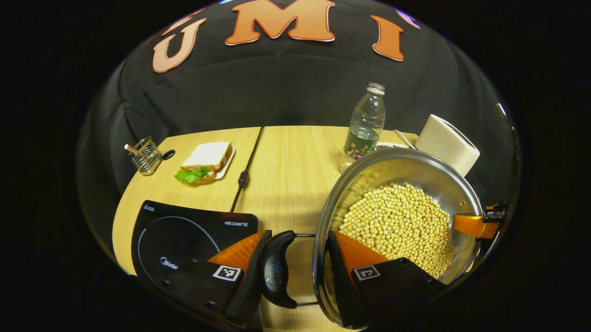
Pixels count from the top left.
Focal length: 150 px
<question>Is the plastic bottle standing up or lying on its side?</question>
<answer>Standing upright</answer>
<question>How much distance separates the camera from the sandwich plate @ (208, 161)? Answer in a sentence.</question>
<answer>From where the picture was taken, the sandwich plate @ (208, 161) is about 28.2 centimeters away.</answer>
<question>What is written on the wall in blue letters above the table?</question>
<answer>The large letters are orange, not blue.</answer>
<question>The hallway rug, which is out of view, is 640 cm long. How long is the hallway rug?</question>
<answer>The hallway rug is 640 cm long.</answer>
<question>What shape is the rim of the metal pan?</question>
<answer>The rim of the metal pan is round.</answer>
